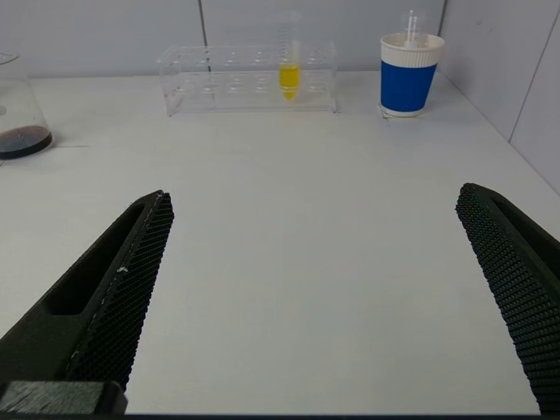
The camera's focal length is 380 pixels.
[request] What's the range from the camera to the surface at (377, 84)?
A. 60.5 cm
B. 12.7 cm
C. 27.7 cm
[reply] A.
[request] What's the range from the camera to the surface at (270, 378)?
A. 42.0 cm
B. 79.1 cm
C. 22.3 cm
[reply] C.
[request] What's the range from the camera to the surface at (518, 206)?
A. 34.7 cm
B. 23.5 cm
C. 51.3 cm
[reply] A.
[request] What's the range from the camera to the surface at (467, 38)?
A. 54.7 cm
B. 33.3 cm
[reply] A.
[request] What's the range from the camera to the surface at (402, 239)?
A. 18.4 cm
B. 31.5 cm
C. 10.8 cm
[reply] B.
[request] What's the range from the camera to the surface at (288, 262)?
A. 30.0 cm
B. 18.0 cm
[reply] A.
